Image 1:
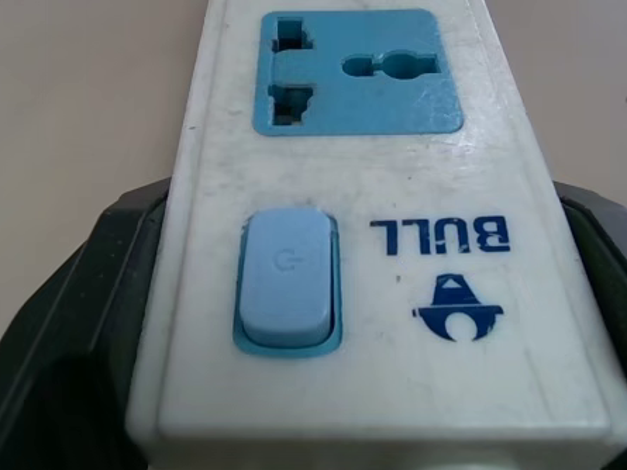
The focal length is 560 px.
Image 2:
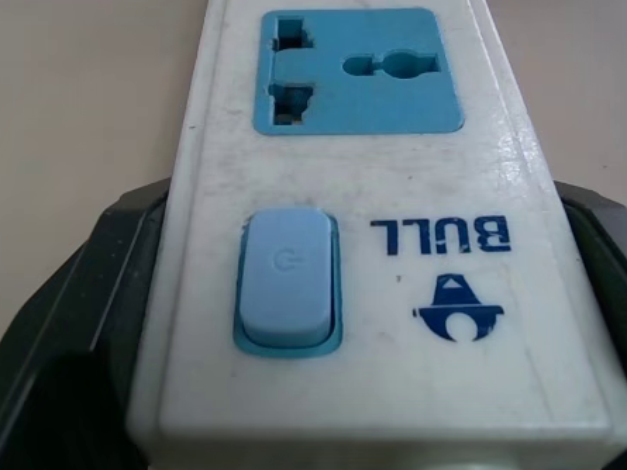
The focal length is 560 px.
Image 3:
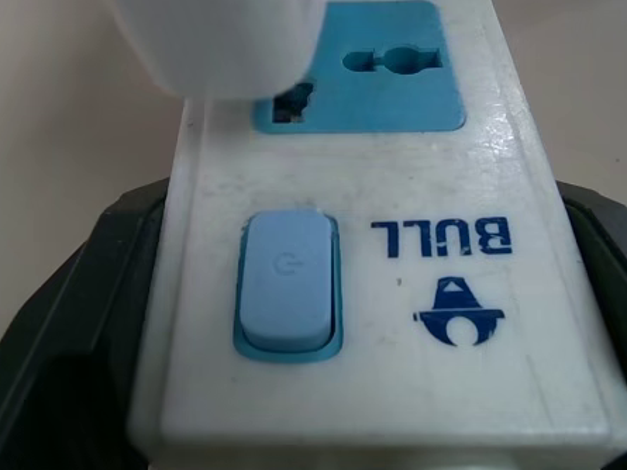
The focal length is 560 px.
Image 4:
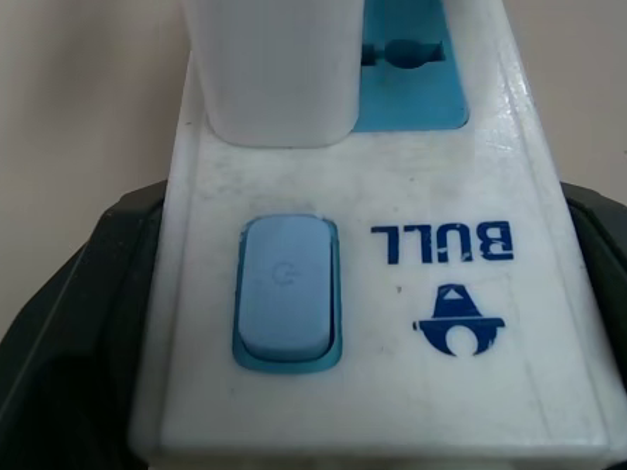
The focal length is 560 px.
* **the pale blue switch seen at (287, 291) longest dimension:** 1.9 cm
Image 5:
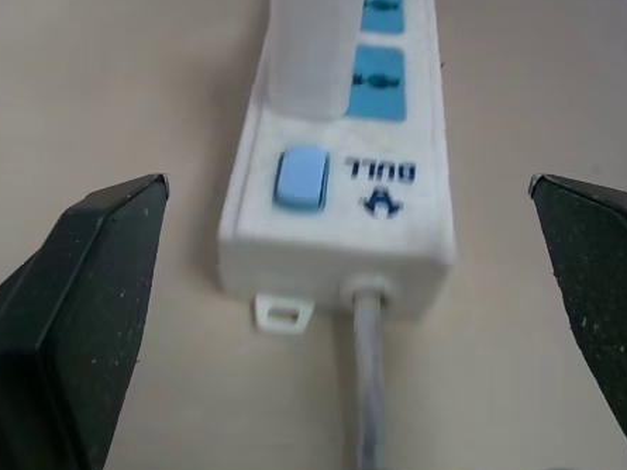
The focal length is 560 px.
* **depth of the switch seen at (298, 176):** 13.3 cm
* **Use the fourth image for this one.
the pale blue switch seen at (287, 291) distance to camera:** 6.7 cm
